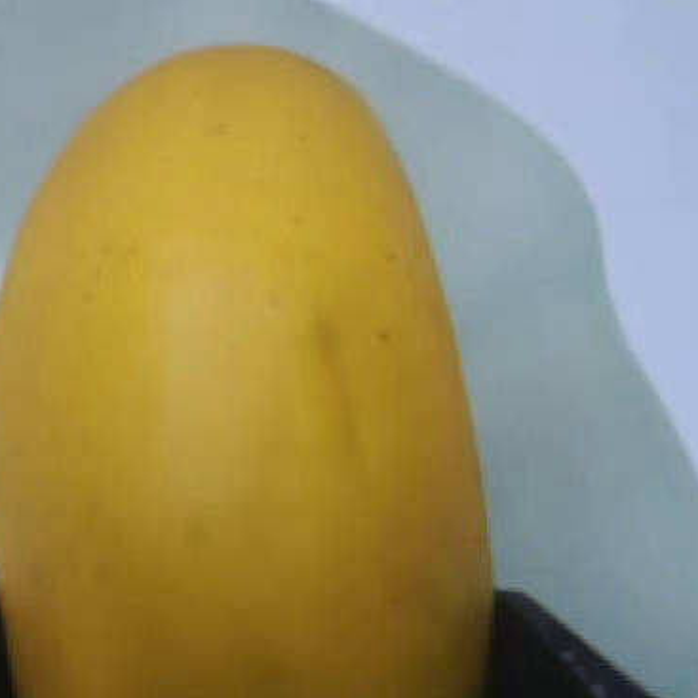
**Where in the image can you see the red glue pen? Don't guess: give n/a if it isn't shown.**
n/a

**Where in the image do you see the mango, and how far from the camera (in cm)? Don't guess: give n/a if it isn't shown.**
column 238, row 480, 8.3cm

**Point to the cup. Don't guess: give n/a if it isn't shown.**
n/a

